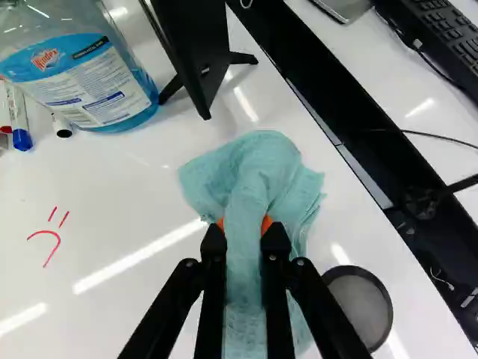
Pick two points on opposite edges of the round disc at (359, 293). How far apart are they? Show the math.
True size ≈ 8.5 cm
Edge pixels: (342, 265), (387, 336)
Size in the image = √((387 - 342)² + (336 - 265)²) = 84 px
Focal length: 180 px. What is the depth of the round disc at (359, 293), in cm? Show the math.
Distance = focal length × true size / size in the image = 180 × 8.5 / 84 = 18.2 cm
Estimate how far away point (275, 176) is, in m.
0.16
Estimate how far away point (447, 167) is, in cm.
22.3
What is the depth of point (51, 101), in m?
0.17
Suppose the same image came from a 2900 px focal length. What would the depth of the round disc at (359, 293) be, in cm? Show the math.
Distance = focal length × true size / size in the image = 2900 × 8.5 / 84 = 293.5 cm
